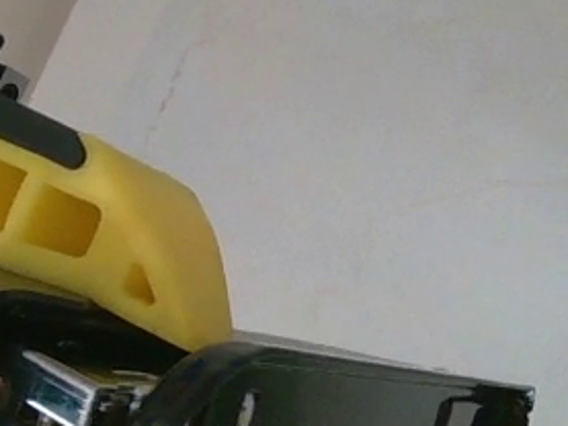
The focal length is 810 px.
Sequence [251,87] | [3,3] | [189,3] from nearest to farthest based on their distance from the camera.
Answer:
1. [251,87]
2. [189,3]
3. [3,3]

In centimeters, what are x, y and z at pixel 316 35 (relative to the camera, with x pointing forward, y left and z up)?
(44.8, -1.7, 9.7)

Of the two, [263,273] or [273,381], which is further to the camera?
[263,273]

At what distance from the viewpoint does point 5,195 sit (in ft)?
0.43

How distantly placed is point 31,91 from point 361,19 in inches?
16.59

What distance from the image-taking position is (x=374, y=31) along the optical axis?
41.8 cm

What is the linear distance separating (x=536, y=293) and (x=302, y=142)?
0.16 meters

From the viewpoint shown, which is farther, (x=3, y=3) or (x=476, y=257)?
(x=3, y=3)

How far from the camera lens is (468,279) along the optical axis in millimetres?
339

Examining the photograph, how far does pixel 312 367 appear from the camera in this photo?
0.10 m

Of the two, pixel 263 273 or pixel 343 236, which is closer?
pixel 343 236

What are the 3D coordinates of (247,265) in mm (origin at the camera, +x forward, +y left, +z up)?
(436, 20, -28)

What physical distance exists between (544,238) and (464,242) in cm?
3.5

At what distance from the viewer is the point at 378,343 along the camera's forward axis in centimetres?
36.2

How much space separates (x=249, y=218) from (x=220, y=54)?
122mm

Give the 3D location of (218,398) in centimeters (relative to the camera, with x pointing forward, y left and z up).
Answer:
(8.6, 0.7, -2.0)

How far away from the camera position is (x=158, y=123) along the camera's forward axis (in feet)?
1.76

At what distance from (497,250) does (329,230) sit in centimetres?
9.3

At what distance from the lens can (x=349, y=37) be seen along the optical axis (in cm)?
43.0

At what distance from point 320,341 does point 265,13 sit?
0.689 feet

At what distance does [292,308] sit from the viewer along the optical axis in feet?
1.32

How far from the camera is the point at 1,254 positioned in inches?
4.95

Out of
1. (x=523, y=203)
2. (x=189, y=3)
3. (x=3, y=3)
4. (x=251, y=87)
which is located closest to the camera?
(x=523, y=203)
